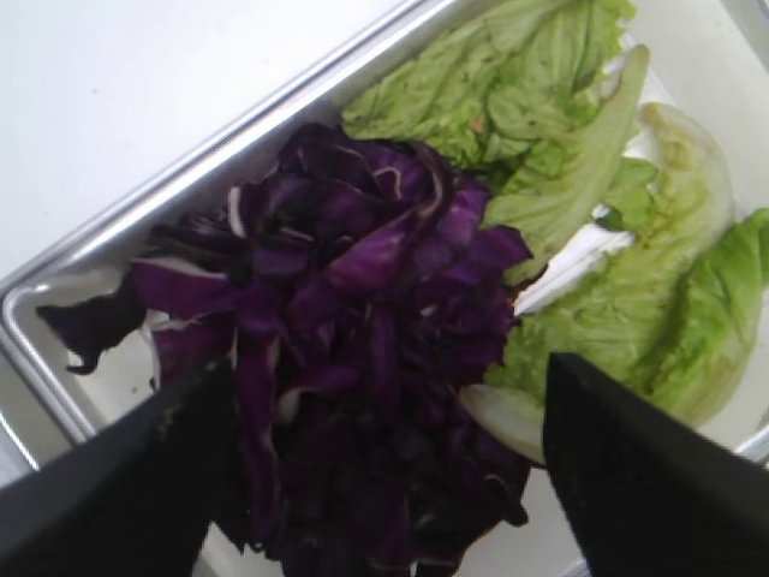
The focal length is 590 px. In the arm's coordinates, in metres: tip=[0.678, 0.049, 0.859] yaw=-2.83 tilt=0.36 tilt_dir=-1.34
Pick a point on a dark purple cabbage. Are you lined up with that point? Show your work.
Dark purple cabbage: pixel (373, 361)
Where the gripper would land: (383, 359)
Error right in the picture ≈ -0.002 m
Error up in the picture ≈ 0.000 m
Picture right, in the arm's axes = (cos(yaw), sin(yaw)) = (cos(-2.83), sin(-2.83)) = (-0.952, -0.307)
Picture up, in the arm's axes = (-sin(yaw), cos(yaw)) = (0.307, -0.952)
Move = error right × picture right + error up × picture up = -0.002 × (-0.952, -0.307) + 0.000 × (0.307, -0.952) = (0.002, 0.001) m
Target = tip + move = (0.678, 0.049) + (0.002, 0.001) = (0.680, 0.050) m
Length of the move = √(0.002² + 0.001²) = 0.002 m
Lined up (within 0.02 m)? 0.002 < 0.02, so yes
